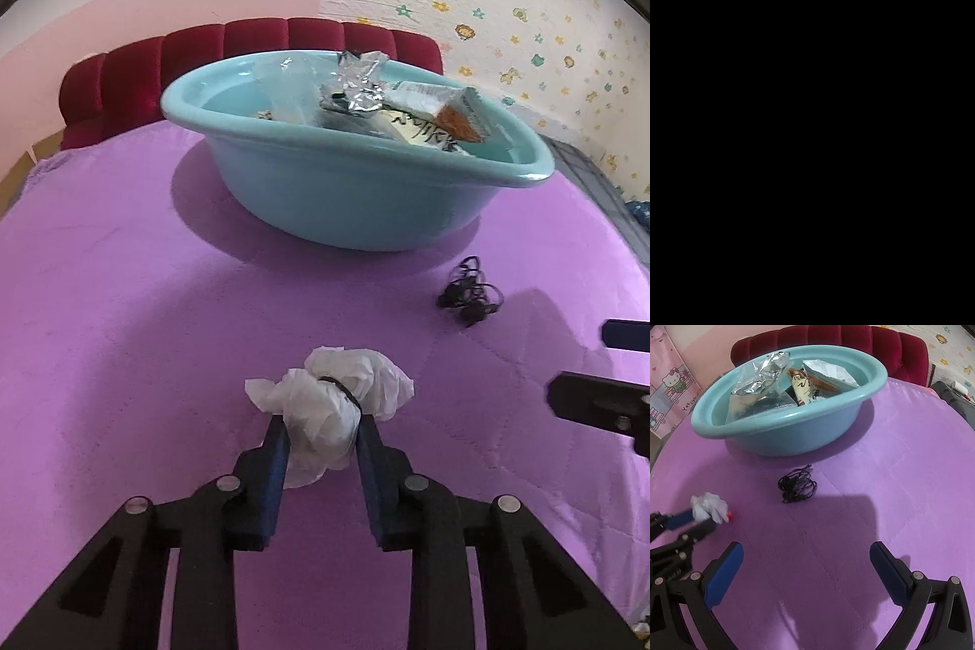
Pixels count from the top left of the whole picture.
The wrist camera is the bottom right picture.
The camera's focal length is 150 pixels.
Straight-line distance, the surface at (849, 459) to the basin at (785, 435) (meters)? 0.086m
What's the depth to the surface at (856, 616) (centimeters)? 10.6cm
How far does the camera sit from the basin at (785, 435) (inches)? 5.3in
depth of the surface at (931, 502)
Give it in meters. 0.141m
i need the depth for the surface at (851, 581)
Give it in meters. 0.125m
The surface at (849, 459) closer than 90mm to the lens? no
